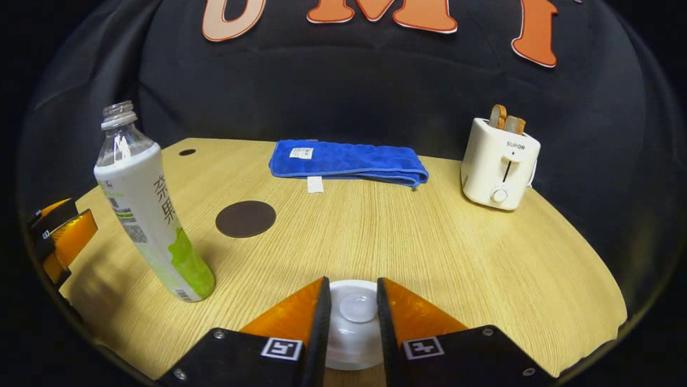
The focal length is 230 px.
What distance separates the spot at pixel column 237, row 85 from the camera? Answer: about 0.559 meters
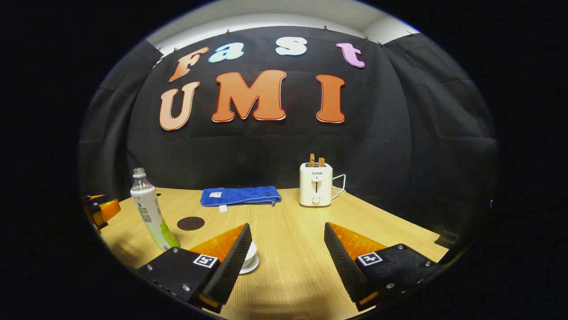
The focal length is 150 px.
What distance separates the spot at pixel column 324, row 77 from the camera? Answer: about 0.654 meters
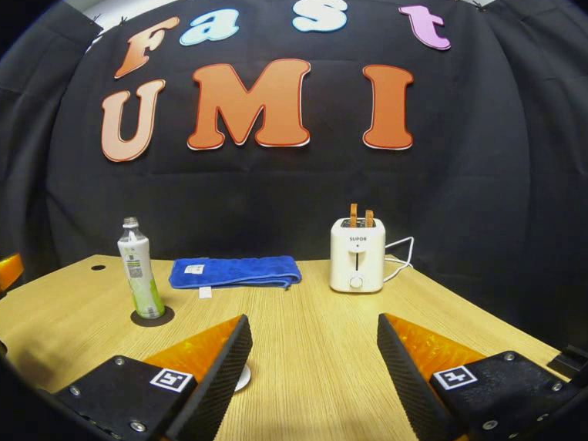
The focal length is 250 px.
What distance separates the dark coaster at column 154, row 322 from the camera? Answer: about 0.385 meters
